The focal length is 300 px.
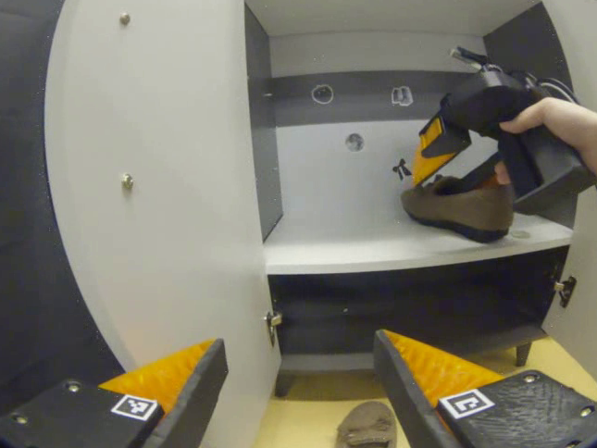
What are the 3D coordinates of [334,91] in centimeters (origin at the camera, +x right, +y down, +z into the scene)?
(7.5, -30.2, 53.8)

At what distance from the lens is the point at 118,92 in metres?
0.108

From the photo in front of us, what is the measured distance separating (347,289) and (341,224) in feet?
0.694

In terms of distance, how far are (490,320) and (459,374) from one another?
1.639 feet

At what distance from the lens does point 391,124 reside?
54.8cm

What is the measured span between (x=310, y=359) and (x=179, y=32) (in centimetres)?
52.2

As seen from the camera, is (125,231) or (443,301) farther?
(443,301)

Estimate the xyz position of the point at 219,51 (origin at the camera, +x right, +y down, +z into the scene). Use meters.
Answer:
(-0.073, -0.178, 0.221)

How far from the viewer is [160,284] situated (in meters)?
0.153

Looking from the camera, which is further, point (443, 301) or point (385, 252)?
point (443, 301)

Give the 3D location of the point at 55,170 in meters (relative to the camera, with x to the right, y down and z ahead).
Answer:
(-0.091, -0.019, 0.081)

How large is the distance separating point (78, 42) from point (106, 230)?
95 millimetres

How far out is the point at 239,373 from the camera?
0.265 m

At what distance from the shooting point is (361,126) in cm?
55.6

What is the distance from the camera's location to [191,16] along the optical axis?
159 millimetres

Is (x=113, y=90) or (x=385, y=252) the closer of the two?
(x=113, y=90)

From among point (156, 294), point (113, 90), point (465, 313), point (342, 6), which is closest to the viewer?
point (113, 90)

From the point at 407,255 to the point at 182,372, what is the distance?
31.3 cm

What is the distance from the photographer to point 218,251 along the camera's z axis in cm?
23.8

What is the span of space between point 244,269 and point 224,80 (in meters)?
0.214

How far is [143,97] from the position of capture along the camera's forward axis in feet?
0.422

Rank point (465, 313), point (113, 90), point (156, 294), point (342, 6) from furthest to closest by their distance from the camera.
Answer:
1. point (465, 313)
2. point (342, 6)
3. point (156, 294)
4. point (113, 90)

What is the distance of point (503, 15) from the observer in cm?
31.0
